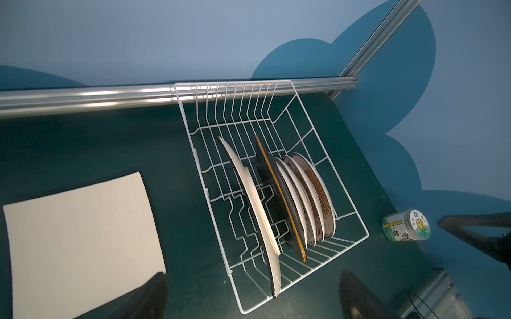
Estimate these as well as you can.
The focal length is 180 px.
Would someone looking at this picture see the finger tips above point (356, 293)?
yes
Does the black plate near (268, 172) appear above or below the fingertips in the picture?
above
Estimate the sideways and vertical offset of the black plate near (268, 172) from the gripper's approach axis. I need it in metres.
right 0.030 m; down 0.032 m
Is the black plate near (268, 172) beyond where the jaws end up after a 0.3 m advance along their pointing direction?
no
